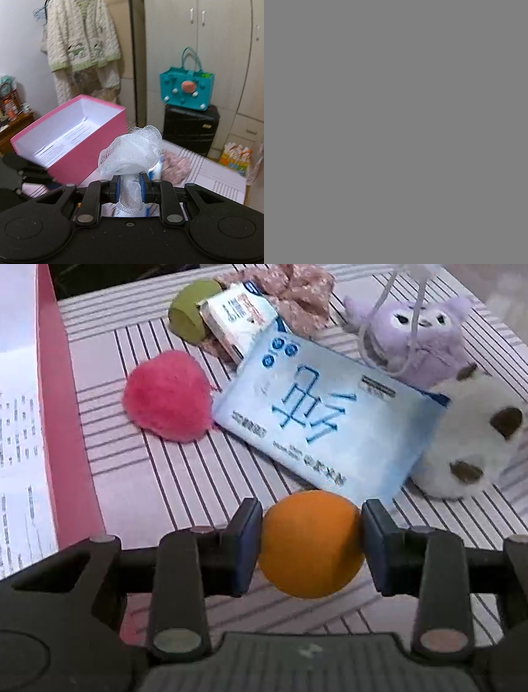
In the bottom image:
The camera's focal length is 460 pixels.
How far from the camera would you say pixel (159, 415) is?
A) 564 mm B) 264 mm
B) 264 mm
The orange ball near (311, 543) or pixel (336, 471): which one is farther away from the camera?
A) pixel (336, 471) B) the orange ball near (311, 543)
A) pixel (336, 471)
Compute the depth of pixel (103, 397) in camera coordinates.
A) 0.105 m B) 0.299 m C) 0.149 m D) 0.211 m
B) 0.299 m
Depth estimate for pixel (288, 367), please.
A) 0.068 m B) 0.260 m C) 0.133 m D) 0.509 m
B) 0.260 m
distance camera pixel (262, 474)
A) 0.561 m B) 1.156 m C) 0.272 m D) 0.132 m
C) 0.272 m
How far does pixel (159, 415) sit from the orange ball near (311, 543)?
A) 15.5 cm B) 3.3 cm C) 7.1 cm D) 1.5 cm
A) 15.5 cm
